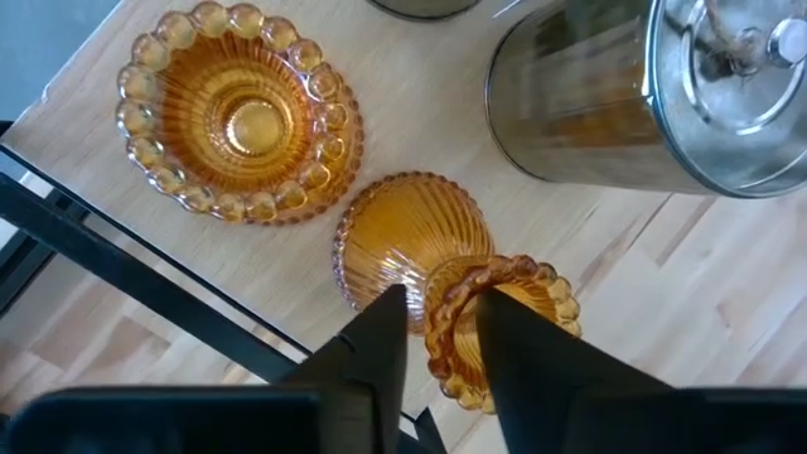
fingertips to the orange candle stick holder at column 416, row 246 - 27 millimetres
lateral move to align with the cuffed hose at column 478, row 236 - not in frame
